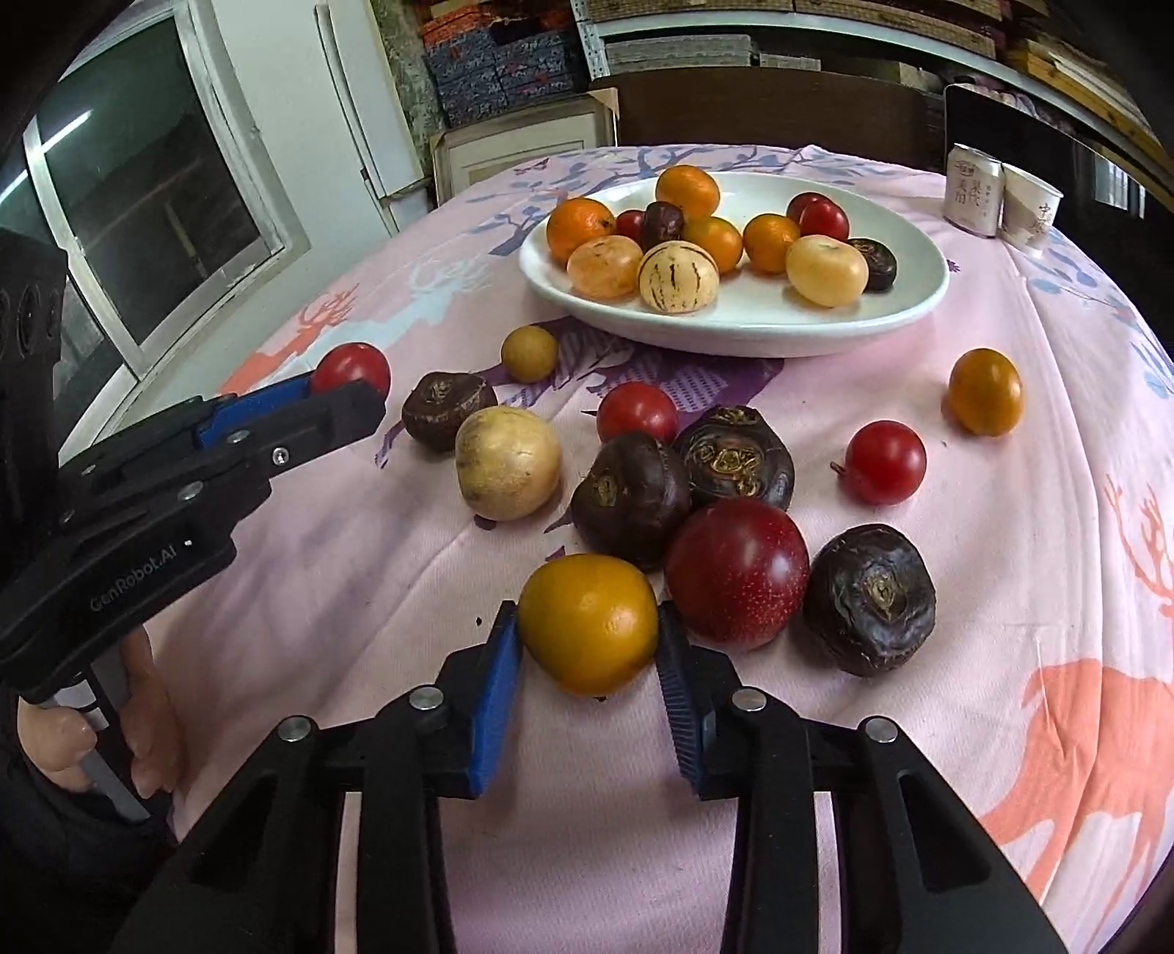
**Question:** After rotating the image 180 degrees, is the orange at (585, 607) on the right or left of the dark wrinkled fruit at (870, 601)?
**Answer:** right

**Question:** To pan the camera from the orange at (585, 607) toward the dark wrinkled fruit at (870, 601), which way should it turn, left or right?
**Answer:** right

